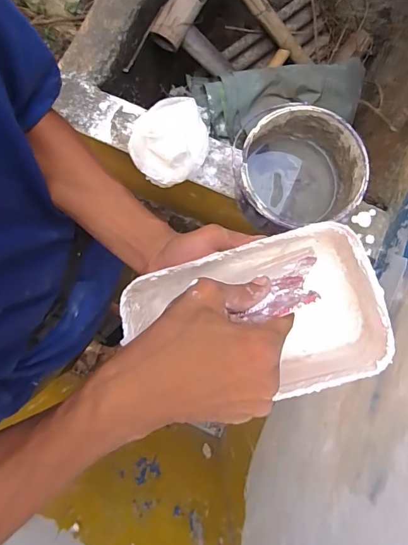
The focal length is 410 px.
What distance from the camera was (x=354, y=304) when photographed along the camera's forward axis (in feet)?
1.190

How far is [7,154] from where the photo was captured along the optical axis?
32.5cm

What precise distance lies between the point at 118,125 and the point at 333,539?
725 millimetres

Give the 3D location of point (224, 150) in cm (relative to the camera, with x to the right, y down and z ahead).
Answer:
(4.0, -25.3, 76.4)

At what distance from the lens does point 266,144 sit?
72.6cm

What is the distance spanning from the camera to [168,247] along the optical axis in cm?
39.2

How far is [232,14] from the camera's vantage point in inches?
49.47

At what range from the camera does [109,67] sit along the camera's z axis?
77.9 cm

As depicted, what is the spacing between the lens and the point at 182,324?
261 mm

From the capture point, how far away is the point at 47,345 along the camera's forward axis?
0.549 m

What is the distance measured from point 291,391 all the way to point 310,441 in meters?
0.493

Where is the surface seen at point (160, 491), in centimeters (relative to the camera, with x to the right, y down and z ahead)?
(-9.6, 44.5, 102.3)

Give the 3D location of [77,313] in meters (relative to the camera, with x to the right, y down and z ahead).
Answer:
(-0.171, 0.038, 0.578)

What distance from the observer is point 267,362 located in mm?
257

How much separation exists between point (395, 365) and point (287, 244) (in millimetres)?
326
